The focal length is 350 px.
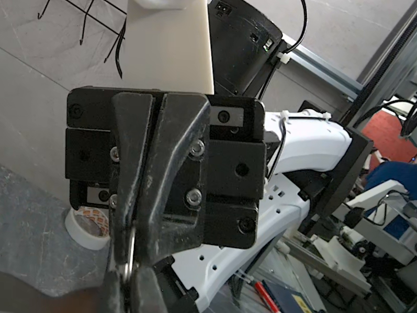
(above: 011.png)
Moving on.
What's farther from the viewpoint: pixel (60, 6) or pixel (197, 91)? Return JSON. {"estimate": "pixel (60, 6)"}
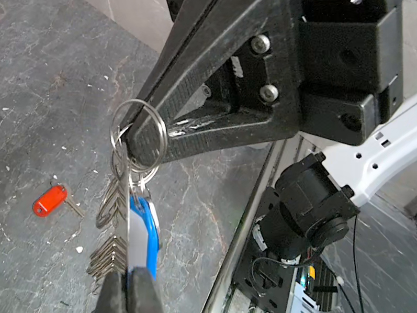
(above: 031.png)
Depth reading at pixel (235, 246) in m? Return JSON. {"estimate_m": 0.540}
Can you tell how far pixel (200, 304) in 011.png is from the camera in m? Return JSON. {"estimate_m": 0.465}
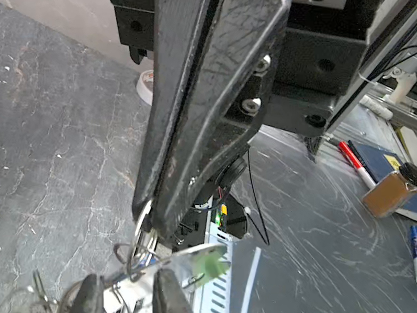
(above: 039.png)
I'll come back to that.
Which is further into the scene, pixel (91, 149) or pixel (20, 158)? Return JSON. {"estimate": "pixel (91, 149)"}
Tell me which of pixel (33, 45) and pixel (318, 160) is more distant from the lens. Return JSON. {"estimate": "pixel (318, 160)"}
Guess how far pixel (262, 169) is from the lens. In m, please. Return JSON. {"estimate_m": 0.715}
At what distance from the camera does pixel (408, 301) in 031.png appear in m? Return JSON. {"estimate_m": 0.649}
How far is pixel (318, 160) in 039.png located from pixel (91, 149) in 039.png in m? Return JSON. {"estimate_m": 0.499}
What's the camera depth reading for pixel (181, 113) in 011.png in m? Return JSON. {"estimate_m": 0.148}
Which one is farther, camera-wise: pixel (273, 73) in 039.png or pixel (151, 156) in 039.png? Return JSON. {"estimate": "pixel (273, 73) in 039.png"}
